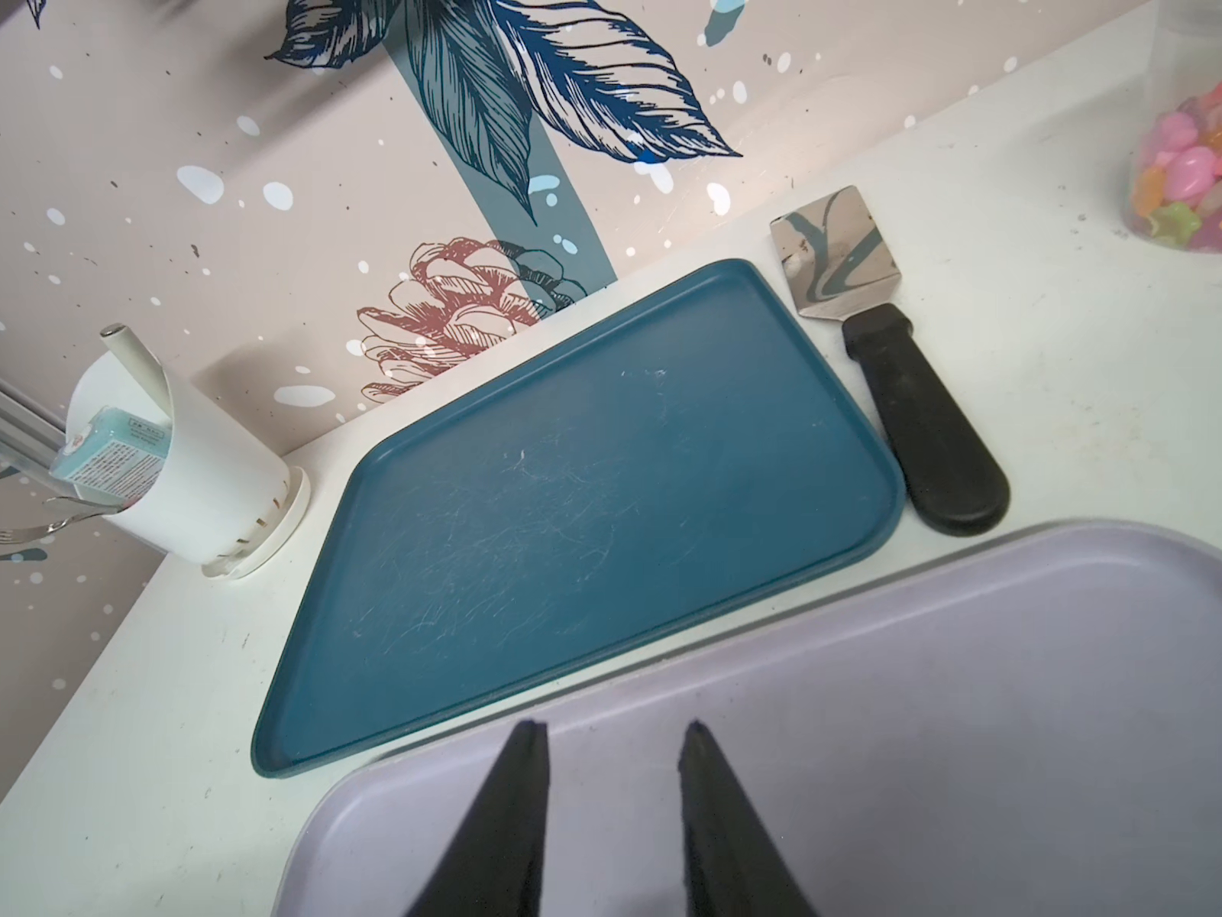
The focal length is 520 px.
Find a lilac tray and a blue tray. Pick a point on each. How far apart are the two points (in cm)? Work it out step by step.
Lilac tray: pixel (1045, 727), depth ≈ 15.8 cm
Blue tray: pixel (669, 472), depth ≈ 29.6 cm
Offset in the image plane ≈ 12.0 cm
Depth offset = 29.6 - 15.8 = 13.8 cm
Distance = sqrt(offset in the image plane^2 + depth offset^2) = sqrt(12.0^2 + 13.8^2) = 18.3 cm
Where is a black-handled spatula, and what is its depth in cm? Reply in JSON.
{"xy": [842, 272], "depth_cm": 34.0}
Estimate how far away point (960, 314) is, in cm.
27.8
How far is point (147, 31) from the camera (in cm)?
38.0
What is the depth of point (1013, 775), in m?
0.155
